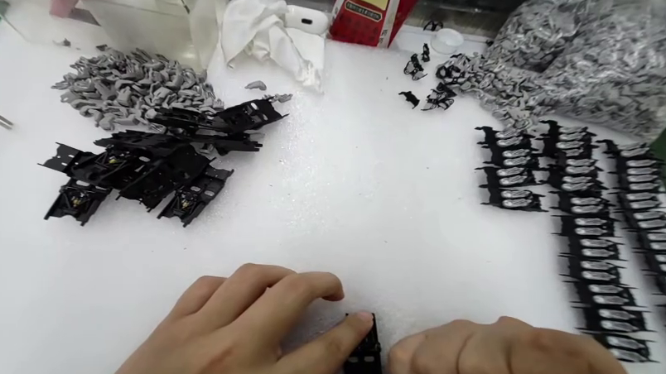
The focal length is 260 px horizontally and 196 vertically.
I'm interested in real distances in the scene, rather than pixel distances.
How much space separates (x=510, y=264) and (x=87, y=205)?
29.5 centimetres

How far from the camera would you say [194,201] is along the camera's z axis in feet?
0.51

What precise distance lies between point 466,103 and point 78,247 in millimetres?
340

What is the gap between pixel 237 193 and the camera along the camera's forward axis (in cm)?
17.9

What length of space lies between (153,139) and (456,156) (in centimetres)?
22.9

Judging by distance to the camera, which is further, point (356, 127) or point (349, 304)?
point (356, 127)

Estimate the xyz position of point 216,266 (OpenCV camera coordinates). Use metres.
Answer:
(-0.073, 0.066, 0.150)

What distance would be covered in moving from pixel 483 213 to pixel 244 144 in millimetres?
196

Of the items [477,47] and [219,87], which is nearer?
[219,87]

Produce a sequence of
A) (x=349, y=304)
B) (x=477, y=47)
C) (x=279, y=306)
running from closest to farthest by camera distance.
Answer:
(x=279, y=306), (x=349, y=304), (x=477, y=47)

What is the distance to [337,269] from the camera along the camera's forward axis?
0.17 m

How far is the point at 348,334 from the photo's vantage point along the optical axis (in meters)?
0.13

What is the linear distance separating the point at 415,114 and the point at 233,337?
256 mm

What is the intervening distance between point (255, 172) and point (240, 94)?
0.295 ft

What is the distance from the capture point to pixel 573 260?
216 millimetres

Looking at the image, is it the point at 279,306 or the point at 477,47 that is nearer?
the point at 279,306

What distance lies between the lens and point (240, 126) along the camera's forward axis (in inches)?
7.16

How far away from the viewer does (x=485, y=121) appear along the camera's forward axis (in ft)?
0.90

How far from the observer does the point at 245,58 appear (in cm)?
23.4

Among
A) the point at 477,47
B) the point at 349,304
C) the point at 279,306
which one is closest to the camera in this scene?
the point at 279,306

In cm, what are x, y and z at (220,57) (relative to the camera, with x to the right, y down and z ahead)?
(-9.2, -13.7, 23.0)

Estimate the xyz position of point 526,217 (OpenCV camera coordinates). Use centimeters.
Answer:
(15.7, 3.5, 23.1)

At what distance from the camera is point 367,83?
0.850ft
